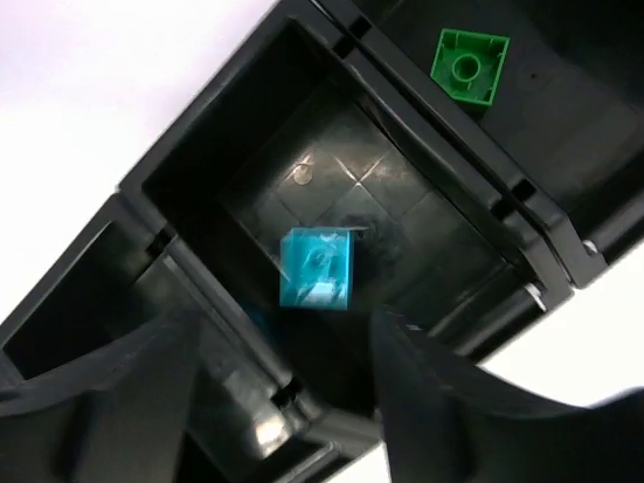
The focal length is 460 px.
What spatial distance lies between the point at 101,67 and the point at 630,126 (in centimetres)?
30.6

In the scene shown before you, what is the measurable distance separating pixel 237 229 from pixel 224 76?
0.323ft

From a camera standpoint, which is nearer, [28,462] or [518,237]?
[28,462]

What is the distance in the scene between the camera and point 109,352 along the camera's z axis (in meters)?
0.095

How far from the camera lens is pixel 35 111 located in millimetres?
307

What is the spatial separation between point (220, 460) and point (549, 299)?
0.216m

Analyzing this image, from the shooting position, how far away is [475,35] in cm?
21.9

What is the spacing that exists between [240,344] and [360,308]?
0.085 m

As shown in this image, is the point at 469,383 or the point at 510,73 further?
the point at 510,73

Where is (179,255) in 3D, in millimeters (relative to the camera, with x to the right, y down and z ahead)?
(-64, 6, 202)

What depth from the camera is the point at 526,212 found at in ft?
0.557

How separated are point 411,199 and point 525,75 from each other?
82 millimetres

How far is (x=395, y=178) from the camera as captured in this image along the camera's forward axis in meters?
0.252

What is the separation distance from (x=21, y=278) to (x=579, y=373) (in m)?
0.363

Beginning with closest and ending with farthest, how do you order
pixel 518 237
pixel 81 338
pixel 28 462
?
pixel 28 462 → pixel 518 237 → pixel 81 338

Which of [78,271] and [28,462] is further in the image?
[78,271]

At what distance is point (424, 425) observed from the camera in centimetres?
8.7

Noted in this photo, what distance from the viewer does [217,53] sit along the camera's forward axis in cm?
27.6

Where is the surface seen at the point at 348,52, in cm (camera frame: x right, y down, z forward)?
(1.0, -7.4, 18.2)

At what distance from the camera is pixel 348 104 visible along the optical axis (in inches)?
10.00

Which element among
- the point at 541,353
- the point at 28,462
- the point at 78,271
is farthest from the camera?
the point at 541,353

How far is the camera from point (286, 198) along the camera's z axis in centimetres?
26.6

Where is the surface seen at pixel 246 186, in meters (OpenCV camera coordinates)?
(-0.045, -0.032, 0.271)
